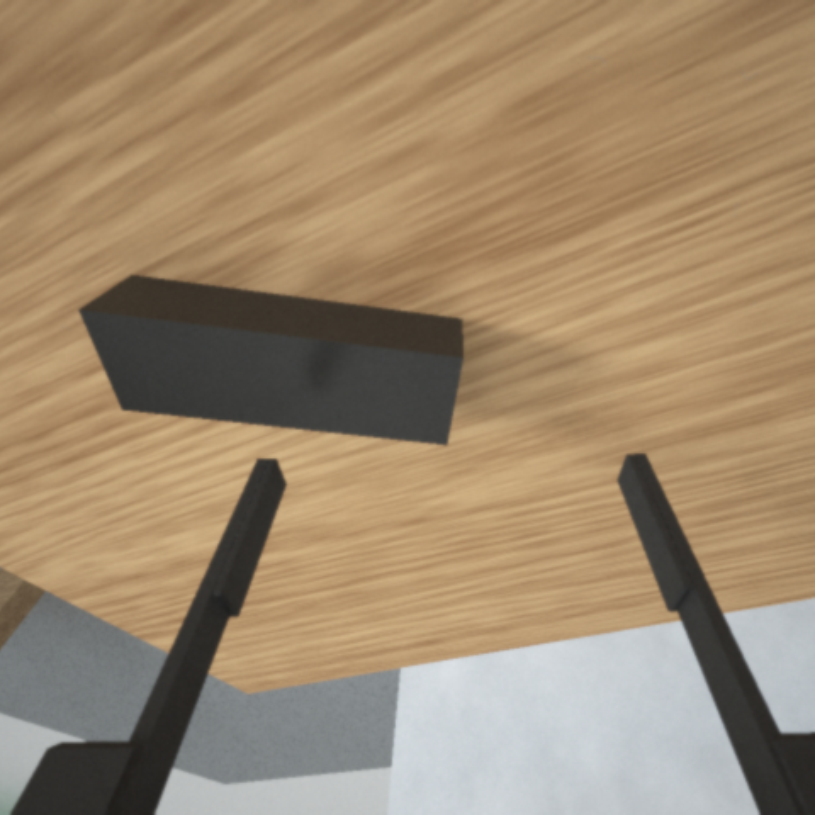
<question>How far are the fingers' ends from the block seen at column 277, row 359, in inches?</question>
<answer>Approximately 2.2 in.</answer>
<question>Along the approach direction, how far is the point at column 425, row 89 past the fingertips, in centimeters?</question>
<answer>Approximately 4.6 cm.</answer>
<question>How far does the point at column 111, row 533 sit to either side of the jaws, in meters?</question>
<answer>0.165 m to the left.</answer>
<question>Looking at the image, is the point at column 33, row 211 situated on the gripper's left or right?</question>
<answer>Left.</answer>
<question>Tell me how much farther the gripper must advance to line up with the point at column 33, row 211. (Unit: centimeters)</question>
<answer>Approximately 4.7 cm.</answer>
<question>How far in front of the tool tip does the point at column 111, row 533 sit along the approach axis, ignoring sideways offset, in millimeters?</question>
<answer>Approximately 44 mm.</answer>
